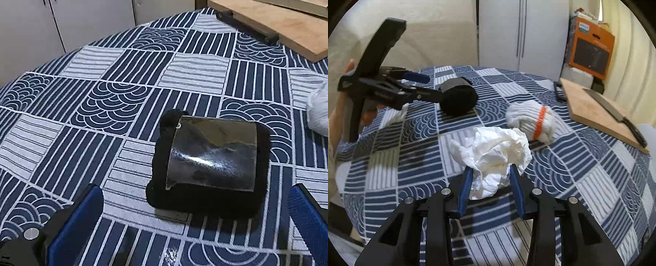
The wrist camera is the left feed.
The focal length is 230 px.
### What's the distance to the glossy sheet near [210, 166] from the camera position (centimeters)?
12 cm

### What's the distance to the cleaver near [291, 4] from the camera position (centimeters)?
37 cm

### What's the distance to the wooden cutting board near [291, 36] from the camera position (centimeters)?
28 cm

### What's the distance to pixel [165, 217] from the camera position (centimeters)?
16 cm

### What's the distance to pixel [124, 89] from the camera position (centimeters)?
25 cm

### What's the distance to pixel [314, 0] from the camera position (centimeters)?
40 cm

